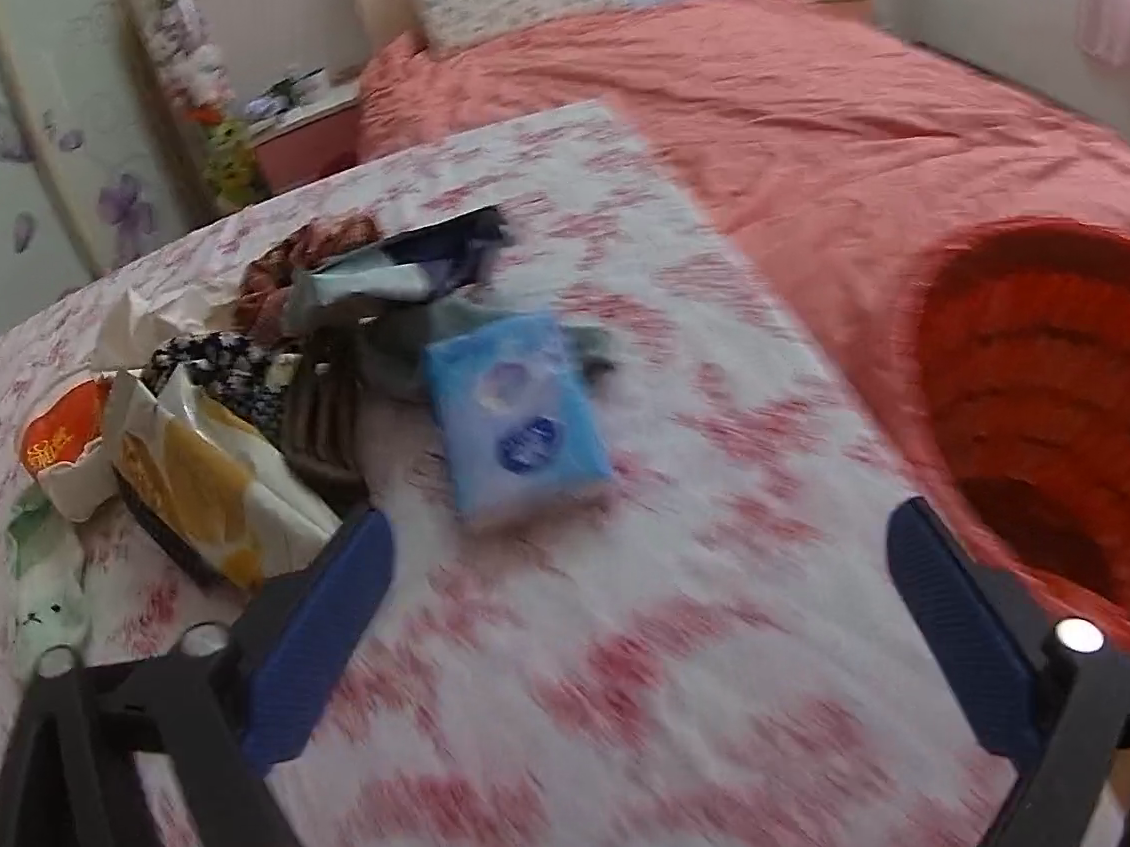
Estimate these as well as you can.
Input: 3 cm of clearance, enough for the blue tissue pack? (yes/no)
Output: no
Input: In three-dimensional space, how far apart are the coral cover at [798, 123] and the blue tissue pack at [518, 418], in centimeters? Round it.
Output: 101 cm
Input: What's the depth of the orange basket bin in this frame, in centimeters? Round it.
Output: 33 cm
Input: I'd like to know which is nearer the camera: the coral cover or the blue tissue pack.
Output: the blue tissue pack
